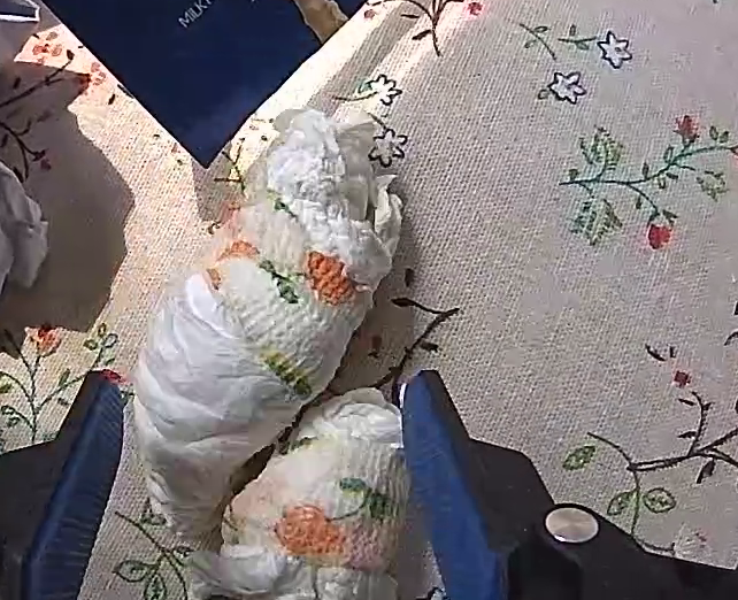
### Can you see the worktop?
yep

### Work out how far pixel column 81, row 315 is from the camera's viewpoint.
6.2 inches

